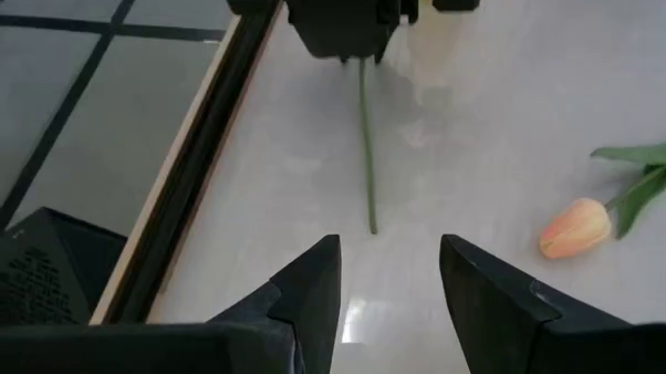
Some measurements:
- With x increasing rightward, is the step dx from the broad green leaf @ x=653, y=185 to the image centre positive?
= no
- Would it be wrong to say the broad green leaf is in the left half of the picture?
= yes
